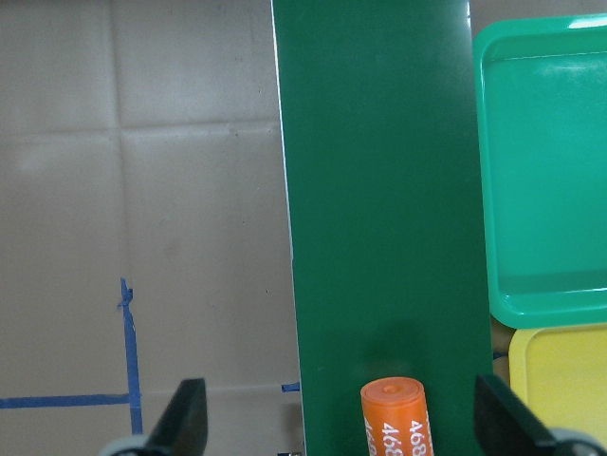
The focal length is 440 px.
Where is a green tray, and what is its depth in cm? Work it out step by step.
Pixel: (541, 68)
Edges: (540, 19), (540, 326)
Apparent span = 326 - 19 = 307 px
True span ≈ 26.0 cm
Distance = focal length * true span / apparent span = 440 * 26.0 / 307 = 37.3 cm
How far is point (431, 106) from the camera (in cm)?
33.0
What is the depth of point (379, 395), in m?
0.29
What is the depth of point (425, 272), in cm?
33.4
